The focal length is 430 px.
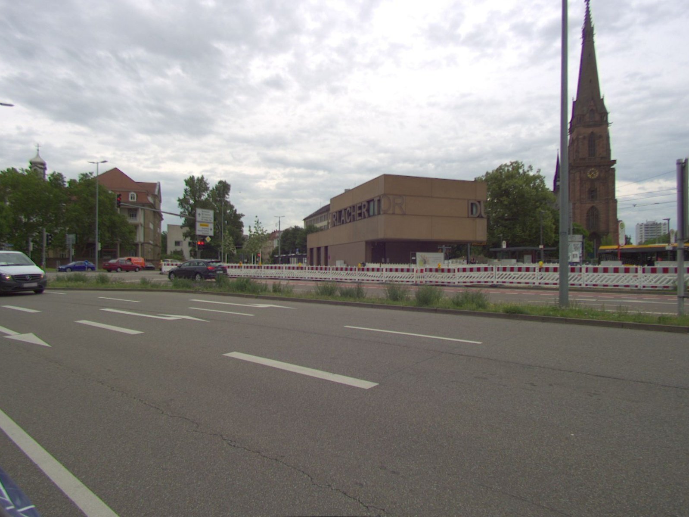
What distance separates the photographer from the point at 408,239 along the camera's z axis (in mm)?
32403

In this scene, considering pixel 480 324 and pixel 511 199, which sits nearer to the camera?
pixel 480 324

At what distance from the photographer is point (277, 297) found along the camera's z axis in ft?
48.7

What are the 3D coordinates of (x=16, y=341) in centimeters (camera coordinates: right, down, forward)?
(-611, 151, 783)

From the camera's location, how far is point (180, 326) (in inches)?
376

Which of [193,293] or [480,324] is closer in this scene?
[480,324]

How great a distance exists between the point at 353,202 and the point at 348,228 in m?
2.41

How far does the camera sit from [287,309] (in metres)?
12.3

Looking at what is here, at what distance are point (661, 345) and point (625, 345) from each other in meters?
0.54

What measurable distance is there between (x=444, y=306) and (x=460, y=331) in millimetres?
2802

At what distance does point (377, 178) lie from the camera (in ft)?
107

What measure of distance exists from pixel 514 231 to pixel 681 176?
76.0 metres

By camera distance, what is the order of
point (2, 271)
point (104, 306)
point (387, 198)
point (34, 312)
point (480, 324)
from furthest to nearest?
point (387, 198) → point (2, 271) → point (104, 306) → point (34, 312) → point (480, 324)

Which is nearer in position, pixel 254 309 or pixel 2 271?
pixel 254 309

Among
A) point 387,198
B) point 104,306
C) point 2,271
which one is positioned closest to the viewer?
point 104,306

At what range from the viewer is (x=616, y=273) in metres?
19.4

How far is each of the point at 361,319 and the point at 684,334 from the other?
6.10 meters

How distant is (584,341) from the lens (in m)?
7.28

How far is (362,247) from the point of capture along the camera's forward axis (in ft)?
116

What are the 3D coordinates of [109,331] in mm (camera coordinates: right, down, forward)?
(-5019, 1508, 9040)

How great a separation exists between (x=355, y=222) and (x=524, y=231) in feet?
176

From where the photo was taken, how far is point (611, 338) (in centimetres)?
746

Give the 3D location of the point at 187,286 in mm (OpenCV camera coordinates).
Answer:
(-7187, 1245, 19422)
